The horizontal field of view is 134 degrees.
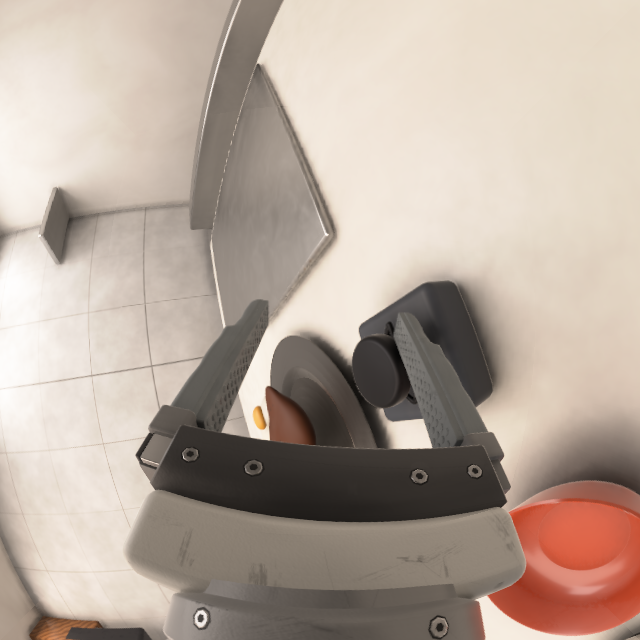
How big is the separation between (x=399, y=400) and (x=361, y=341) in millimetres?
46

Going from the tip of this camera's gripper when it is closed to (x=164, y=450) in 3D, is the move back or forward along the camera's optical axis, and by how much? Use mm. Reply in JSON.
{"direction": "back", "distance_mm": 108}

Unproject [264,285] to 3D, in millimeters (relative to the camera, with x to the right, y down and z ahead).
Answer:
(-107, -66, 516)

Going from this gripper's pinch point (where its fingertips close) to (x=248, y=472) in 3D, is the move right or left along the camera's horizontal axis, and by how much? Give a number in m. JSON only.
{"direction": "left", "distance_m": 0.023}

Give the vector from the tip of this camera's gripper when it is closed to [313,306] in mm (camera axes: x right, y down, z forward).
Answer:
(-17, -18, 214)

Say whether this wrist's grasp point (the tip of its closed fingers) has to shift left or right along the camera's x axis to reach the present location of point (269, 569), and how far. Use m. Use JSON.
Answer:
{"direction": "left", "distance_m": 0.016}

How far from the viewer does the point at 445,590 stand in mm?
26

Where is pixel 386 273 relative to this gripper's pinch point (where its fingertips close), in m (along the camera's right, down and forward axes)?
(0.054, -0.042, 0.080)

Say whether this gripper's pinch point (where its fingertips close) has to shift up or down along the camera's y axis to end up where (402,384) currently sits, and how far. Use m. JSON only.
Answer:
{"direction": "down", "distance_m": 0.039}

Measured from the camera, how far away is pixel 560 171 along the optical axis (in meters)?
0.098

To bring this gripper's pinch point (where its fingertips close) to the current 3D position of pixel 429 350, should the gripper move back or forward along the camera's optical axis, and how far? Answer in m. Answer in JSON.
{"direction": "back", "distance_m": 0.045}

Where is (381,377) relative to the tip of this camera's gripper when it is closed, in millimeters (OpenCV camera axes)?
(31, 37, -2)

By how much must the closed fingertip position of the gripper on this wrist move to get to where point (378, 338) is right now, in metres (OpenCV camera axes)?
(0.028, 0.012, 0.000)

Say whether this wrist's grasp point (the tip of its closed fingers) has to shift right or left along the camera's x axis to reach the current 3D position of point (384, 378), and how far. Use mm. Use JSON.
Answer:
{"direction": "right", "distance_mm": 32}

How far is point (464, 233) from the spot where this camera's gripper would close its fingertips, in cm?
11.3

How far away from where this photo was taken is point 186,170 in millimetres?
1156

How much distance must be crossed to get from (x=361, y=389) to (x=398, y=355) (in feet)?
0.144

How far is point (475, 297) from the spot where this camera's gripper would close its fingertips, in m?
0.103

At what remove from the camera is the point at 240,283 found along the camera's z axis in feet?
2.251

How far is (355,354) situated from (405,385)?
44 mm
